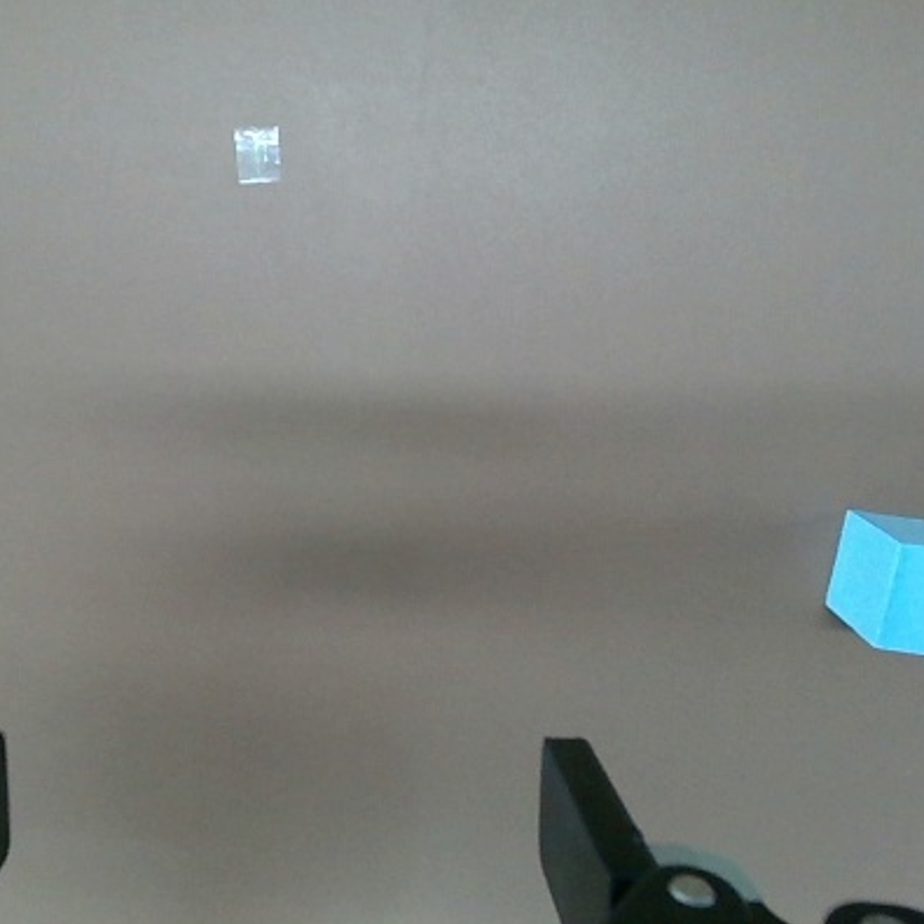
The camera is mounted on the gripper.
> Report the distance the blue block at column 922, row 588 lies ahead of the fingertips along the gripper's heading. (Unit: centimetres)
around 30.7 centimetres
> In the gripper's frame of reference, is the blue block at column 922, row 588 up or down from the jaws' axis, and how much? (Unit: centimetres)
down 5.8 centimetres
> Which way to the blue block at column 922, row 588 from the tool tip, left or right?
right
